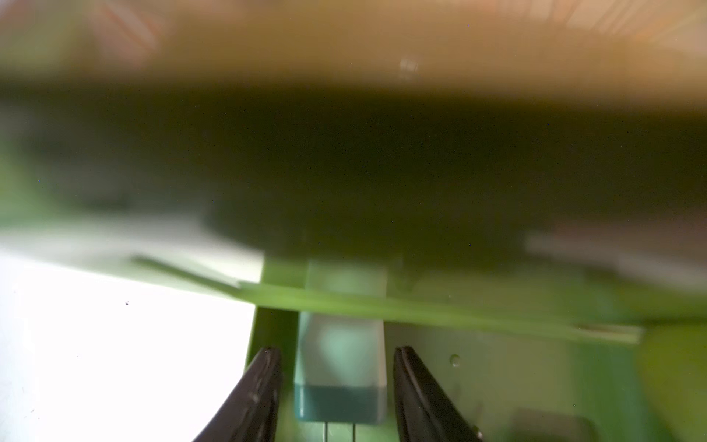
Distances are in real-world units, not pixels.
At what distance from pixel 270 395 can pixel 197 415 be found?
0.529 feet

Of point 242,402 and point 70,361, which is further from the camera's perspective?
point 70,361

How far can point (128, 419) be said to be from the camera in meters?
0.193

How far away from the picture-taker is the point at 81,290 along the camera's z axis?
0.232m

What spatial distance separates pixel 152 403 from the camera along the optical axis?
19.7 cm

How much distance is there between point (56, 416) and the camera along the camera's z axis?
195mm

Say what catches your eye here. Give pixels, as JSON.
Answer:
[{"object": "open drawer", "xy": [498, 382]}, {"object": "pale plug", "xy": [340, 382]}]

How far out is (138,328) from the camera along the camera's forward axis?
8.61 inches

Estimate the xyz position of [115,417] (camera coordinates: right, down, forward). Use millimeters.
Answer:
(-179, 144, 194)

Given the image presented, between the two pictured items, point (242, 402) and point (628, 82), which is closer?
point (628, 82)

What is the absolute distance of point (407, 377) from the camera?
8.3cm

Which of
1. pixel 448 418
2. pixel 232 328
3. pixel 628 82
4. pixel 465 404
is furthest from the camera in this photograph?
pixel 232 328

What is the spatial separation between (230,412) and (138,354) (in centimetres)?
21.4

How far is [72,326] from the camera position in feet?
0.722

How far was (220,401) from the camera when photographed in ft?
0.643

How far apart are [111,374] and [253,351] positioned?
13.6 cm

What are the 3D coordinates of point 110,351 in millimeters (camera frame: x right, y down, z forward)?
(-200, 105, 212)

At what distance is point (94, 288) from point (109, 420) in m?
0.109
